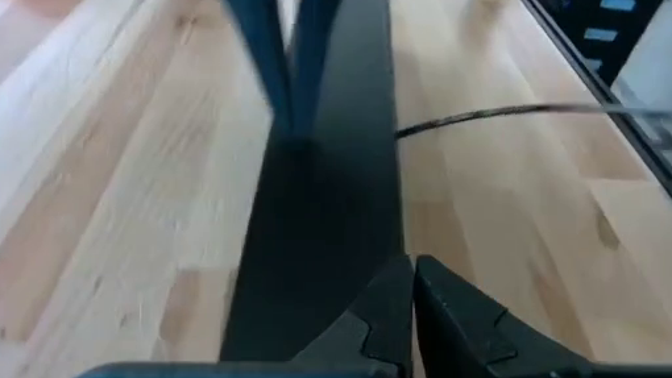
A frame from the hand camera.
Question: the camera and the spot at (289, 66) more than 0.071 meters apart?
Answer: Yes.

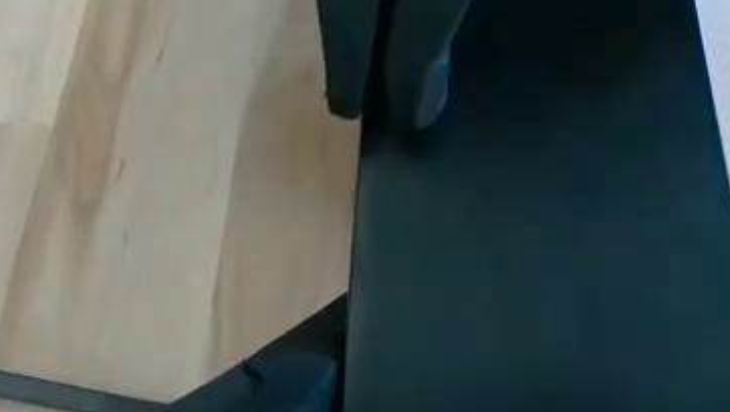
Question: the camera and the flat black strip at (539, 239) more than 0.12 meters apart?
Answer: No.

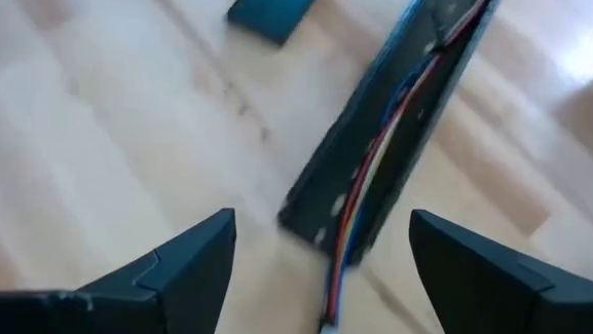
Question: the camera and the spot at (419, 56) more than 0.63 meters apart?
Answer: No.

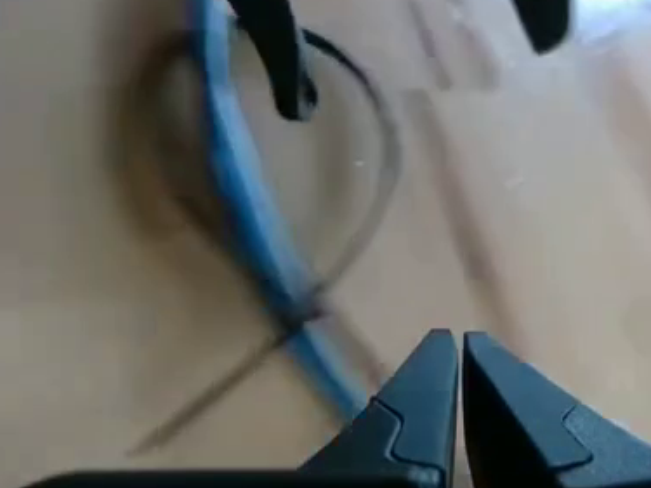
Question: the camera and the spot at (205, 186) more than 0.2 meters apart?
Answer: No.

